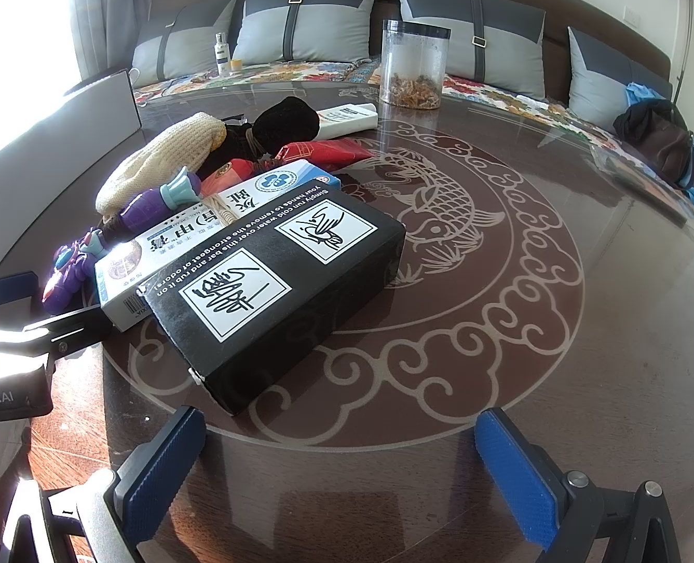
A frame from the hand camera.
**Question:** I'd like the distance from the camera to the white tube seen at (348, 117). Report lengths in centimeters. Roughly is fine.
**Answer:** 28 centimeters

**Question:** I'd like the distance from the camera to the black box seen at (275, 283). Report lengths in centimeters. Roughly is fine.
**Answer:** 11 centimeters

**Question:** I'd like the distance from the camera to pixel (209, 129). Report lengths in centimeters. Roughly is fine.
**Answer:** 19 centimeters

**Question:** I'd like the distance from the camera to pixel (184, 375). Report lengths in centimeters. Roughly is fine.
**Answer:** 12 centimeters

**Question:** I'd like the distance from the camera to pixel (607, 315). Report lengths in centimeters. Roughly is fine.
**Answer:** 15 centimeters

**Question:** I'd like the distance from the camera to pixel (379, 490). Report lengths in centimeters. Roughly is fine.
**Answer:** 9 centimeters

